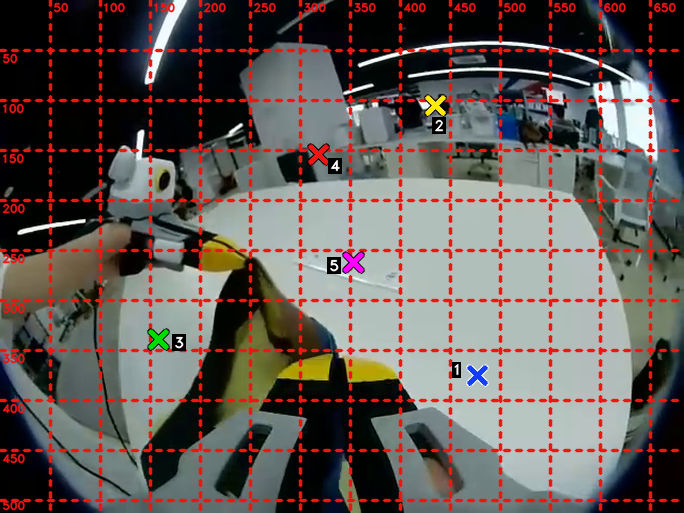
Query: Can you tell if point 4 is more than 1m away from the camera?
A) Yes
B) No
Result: A)
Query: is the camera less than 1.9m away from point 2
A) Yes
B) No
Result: B)
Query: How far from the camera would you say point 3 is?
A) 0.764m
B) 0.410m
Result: B)
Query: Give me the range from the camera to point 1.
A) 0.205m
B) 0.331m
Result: A)
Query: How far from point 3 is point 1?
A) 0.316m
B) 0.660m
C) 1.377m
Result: B)
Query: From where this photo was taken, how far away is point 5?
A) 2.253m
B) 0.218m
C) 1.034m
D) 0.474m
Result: D)
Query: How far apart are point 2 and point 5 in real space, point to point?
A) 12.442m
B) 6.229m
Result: B)
